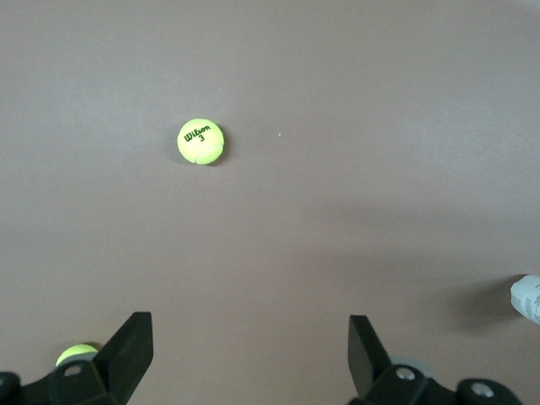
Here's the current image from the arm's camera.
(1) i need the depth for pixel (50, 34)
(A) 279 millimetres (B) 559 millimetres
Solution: (B) 559 millimetres
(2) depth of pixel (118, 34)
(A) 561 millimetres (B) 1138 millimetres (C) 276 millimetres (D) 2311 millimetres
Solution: (A) 561 millimetres
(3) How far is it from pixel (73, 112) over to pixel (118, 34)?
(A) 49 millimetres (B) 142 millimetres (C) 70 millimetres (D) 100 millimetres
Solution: (B) 142 millimetres
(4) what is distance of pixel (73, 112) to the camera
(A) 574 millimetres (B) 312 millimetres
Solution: (A) 574 millimetres
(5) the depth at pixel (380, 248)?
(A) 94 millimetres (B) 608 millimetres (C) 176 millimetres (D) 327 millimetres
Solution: (B) 608 millimetres
